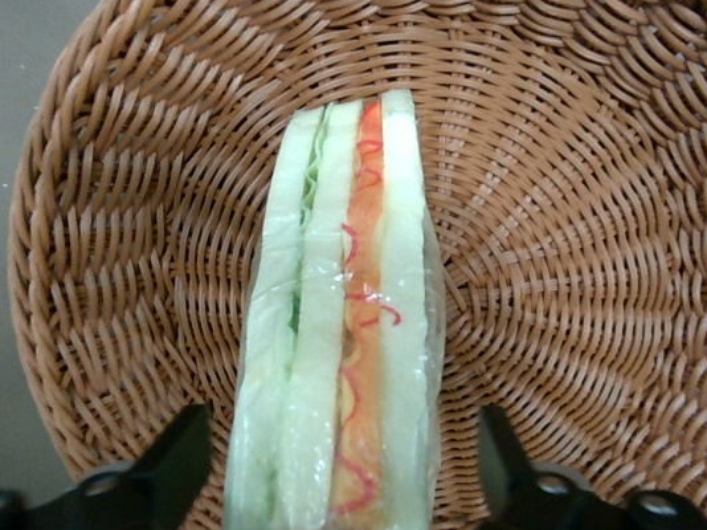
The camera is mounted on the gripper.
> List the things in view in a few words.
Wrapped sandwich, woven basket, black gripper fingers, grey surface
> How far apart are the fingertips and the sandwich @ (343, 369)? Tell me briefly.
The sandwich @ (343, 369) lies roughly 1.7 inches from the fingertips.
> How far vertically does the basket weave @ (596, 233) sit from the gripper's forward line, in the gripper's own frame? Answer in a sentence.
In the tool frame, the up-or-down offset from the tool line to the basket weave @ (596, 233) is 2.1 inches up.
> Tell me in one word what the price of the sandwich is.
Unknown
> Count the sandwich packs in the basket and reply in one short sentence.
There is one sandwich pack in the basket.
> How far forward must the end effector still travel before its fingertips draw level with the basket weave @ (596, 233)? Answer in a sentence.
Along the gripper's pointing direction, the basket weave @ (596, 233) lies ahead of the fingertips by 2.0 inches.
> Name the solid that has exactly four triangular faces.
A tetrahedron
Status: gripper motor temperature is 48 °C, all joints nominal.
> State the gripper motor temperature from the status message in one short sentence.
The gripper motor temperature is 48 °C.
